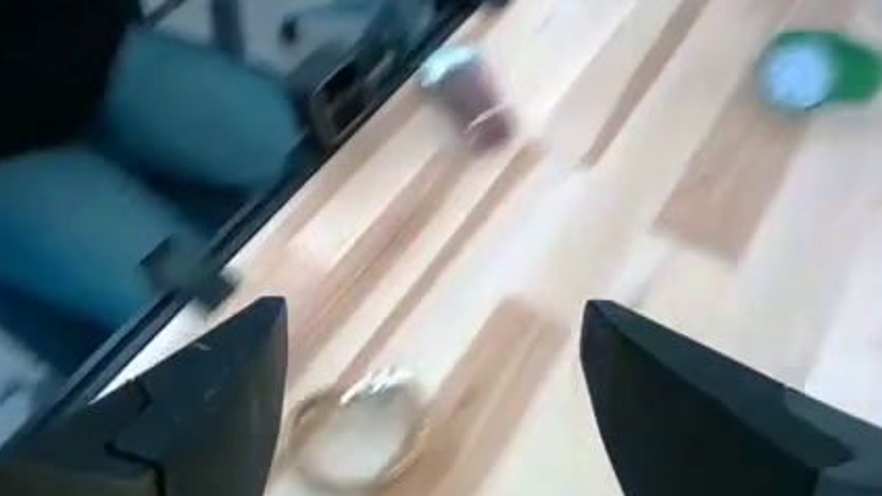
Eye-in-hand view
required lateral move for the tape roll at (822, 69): right
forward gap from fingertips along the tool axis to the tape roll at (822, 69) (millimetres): 286
